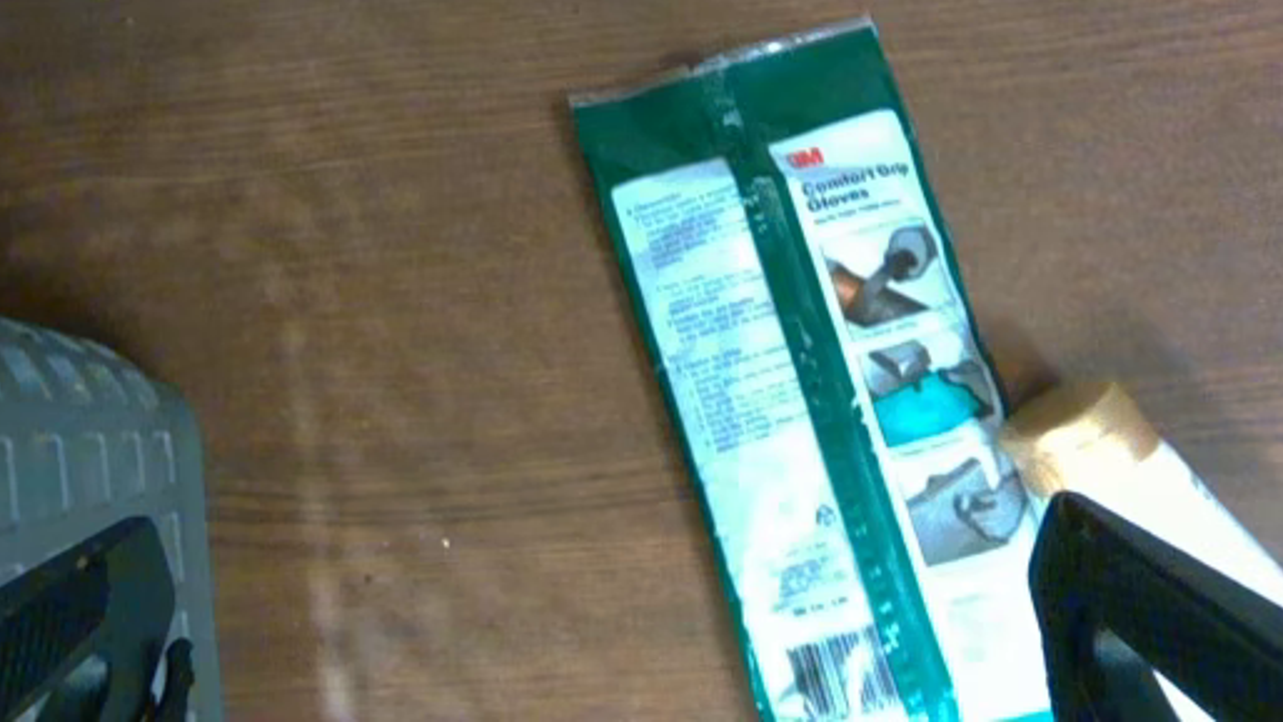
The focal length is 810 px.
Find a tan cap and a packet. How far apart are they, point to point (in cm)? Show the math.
Tan cap: pixel (1074, 435), depth ≈ 29.4 cm
Packet: pixel (782, 243), depth ≈ 33.9 cm
Difference in the image plane ≈ 12.0 cm
Depth difference = 33.9 − 29.4 = 4.5 cm
Straight-line distance = √(difference in the image plane² + depth difference²) = √(12.0² + 4.5²) = 12.8 cm
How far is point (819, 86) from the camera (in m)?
0.356
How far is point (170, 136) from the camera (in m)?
0.382
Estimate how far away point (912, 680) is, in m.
0.312
